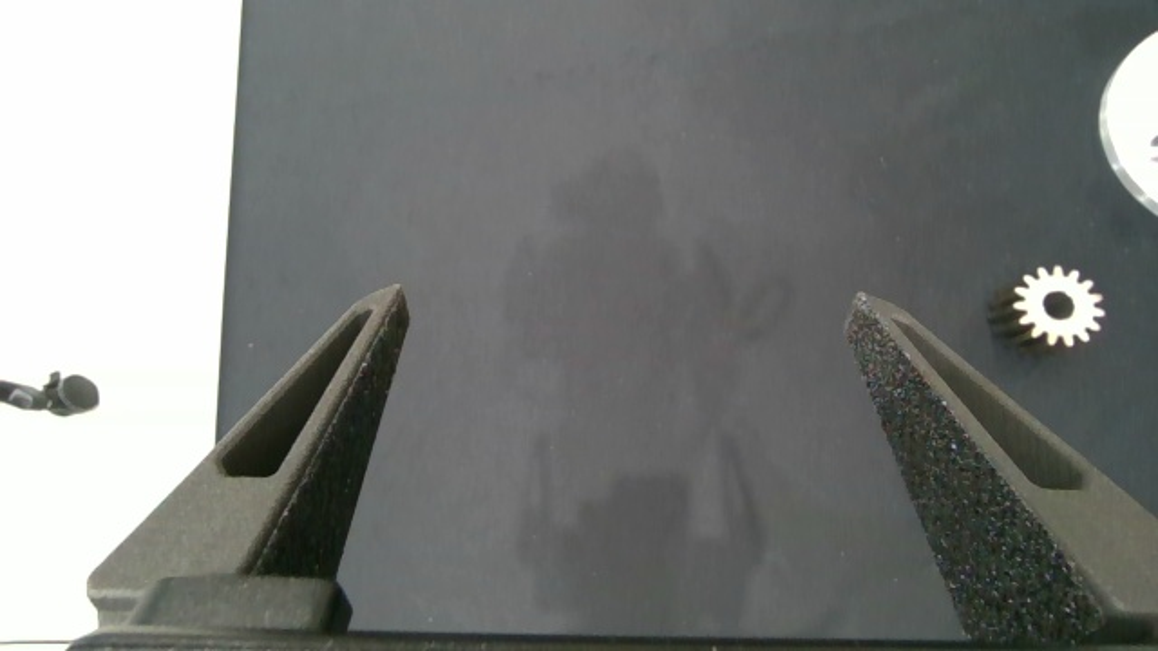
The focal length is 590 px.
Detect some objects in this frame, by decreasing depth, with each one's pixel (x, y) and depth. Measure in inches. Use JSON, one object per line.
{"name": "small metal gear", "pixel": [1050, 308], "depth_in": 12.0}
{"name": "black plastic part", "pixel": [1030, 541], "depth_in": 2.9}
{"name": "black plastic part", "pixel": [279, 494], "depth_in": 2.9}
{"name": "black plastic part", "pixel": [212, 603], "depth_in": 2.3}

